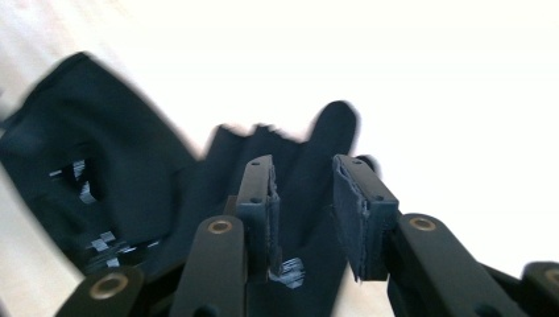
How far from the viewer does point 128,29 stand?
196mm

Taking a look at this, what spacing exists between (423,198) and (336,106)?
7.3 centimetres

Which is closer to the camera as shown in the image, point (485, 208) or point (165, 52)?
point (485, 208)

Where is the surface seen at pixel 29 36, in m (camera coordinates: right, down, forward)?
(-0.178, -0.087, 0.204)

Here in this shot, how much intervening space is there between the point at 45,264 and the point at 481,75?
293 mm

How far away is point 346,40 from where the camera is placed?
178 mm

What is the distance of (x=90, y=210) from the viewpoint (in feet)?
0.532

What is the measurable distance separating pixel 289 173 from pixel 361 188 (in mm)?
93

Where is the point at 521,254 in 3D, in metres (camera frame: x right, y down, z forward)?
(0.131, 0.052, 0.154)

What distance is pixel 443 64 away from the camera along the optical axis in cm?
17.0

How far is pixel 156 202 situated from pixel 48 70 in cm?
13.1

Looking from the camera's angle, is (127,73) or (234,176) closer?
(234,176)

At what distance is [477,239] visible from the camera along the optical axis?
0.514 ft

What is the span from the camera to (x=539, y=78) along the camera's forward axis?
0.537ft

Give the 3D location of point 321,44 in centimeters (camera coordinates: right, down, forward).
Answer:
(2.6, -7.2, 18.0)

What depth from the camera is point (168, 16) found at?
194 millimetres

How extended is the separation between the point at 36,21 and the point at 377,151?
25.3 centimetres

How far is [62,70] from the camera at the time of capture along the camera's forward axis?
179mm

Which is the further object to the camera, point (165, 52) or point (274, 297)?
point (165, 52)

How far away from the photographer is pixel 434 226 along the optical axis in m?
0.068

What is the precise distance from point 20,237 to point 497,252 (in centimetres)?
29.0
